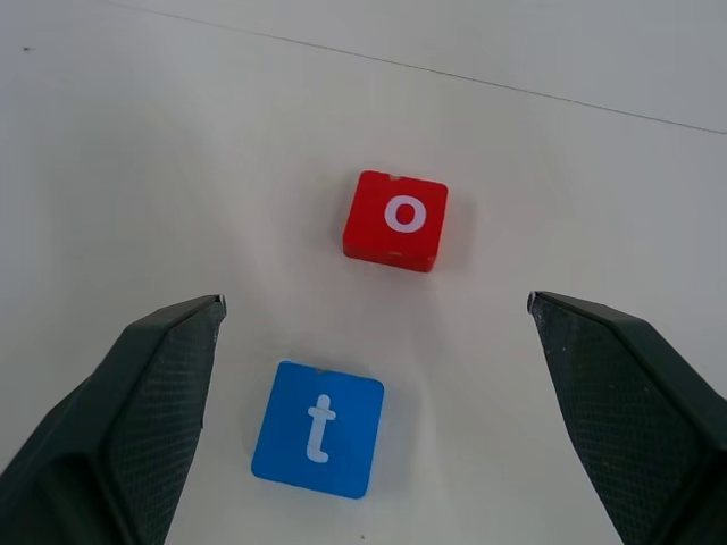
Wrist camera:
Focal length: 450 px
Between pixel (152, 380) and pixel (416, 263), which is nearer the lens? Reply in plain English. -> Of pixel (416, 263) and pixel (152, 380), nearest the camera position is pixel (152, 380).
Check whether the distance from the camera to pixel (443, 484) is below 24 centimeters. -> Yes.
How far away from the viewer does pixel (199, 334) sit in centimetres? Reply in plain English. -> Along the camera's viewing axis, pixel (199, 334) is 8.8 centimeters out.
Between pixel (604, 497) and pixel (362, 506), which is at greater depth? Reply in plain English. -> Of pixel (604, 497) and pixel (362, 506), the one sitting further away is pixel (362, 506).
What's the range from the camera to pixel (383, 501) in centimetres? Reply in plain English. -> Along the camera's viewing axis, pixel (383, 501) is 13.4 centimeters out.
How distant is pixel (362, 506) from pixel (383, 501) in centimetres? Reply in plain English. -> The vector from pixel (383, 501) to pixel (362, 506) has a length of 0.6 centimeters.
